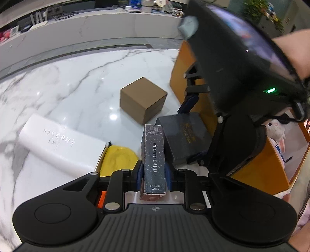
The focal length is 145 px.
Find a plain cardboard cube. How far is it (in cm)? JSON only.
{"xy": [143, 99], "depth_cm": 21.7}
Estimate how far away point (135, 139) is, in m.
0.226
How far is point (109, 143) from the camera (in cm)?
21.3
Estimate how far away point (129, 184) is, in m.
0.095
